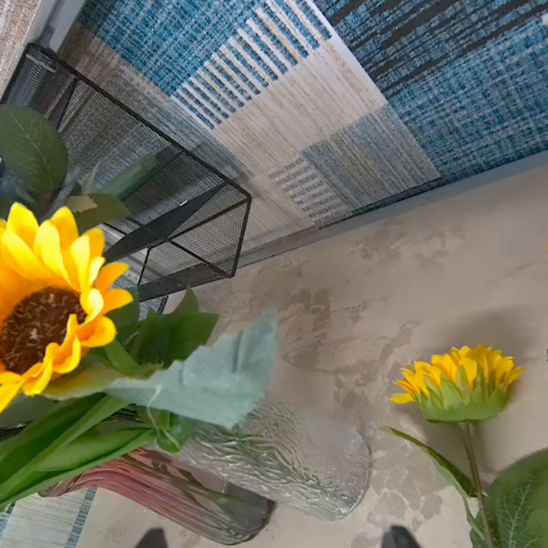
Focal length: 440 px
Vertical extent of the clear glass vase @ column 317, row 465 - 17 cm
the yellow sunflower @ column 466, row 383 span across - 5 cm
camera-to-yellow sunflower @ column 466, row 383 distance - 32 cm
